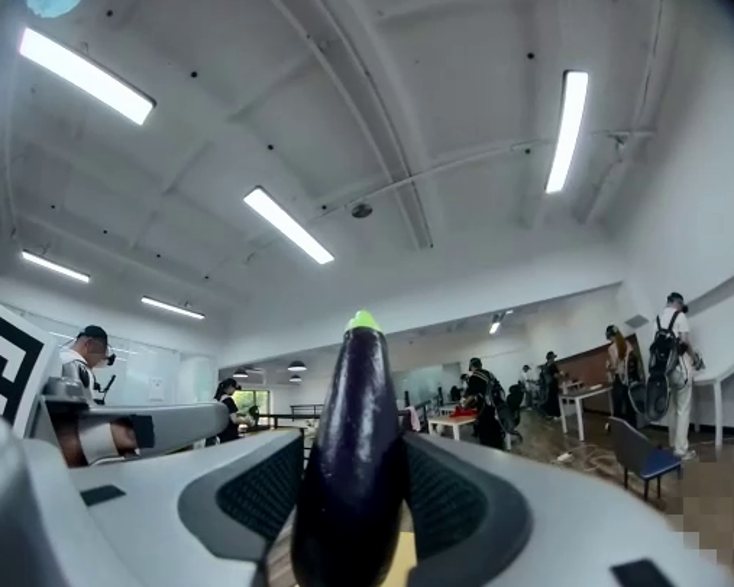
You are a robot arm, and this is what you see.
Q1. For the spot at (423, 155) and the spot at (455, 270), which is farther from the camera?
A. the spot at (423, 155)
B. the spot at (455, 270)
A1. B

Q2. For the spot at (524, 176) and the spot at (394, 281), which is farther from the camera?
A. the spot at (394, 281)
B. the spot at (524, 176)
A2. A

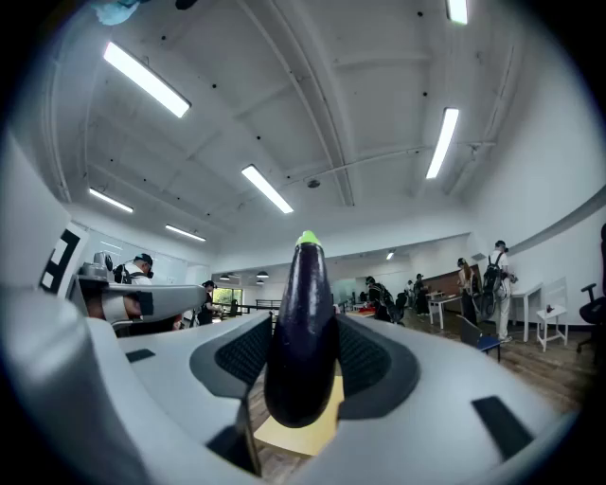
Q3. For the spot at (323, 209) and the spot at (388, 163), which is farther from the camera?
A. the spot at (323, 209)
B. the spot at (388, 163)
A3. A

